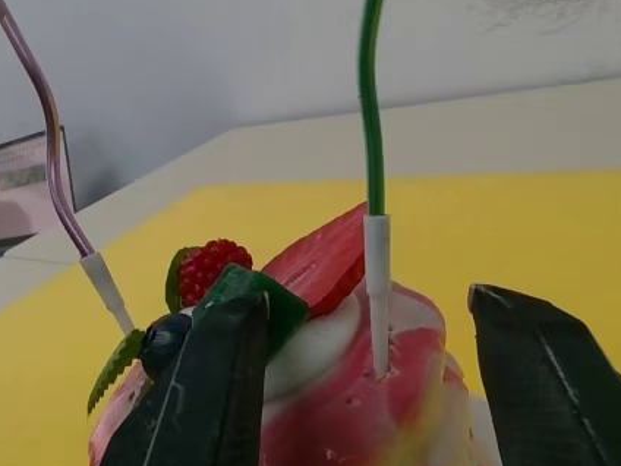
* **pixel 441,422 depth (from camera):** 11.0 centimetres
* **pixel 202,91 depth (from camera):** 89.7 centimetres
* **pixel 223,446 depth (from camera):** 6.2 centimetres
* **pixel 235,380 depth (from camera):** 7.0 centimetres
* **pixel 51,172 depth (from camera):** 15.0 centimetres
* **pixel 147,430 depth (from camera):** 6.4 centimetres
